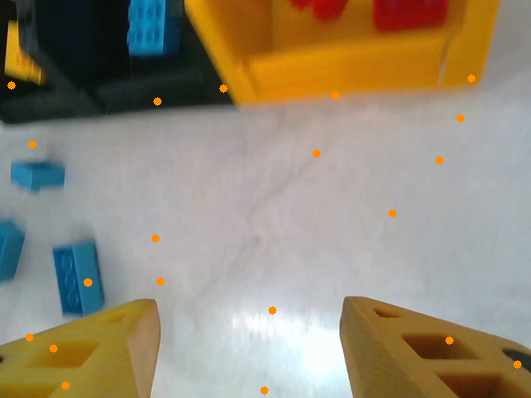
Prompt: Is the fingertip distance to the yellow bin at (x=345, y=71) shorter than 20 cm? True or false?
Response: true

